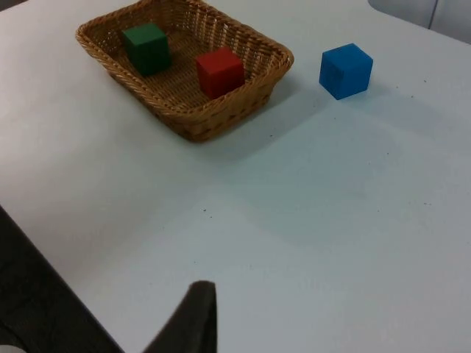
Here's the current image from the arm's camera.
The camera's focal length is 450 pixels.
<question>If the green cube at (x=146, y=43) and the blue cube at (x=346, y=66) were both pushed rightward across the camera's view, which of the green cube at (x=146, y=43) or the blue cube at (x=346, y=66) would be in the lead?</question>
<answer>the blue cube</answer>
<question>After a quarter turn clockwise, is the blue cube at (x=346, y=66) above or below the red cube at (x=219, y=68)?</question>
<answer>below</answer>
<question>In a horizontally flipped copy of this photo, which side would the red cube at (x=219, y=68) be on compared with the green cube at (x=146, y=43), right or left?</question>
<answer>left</answer>
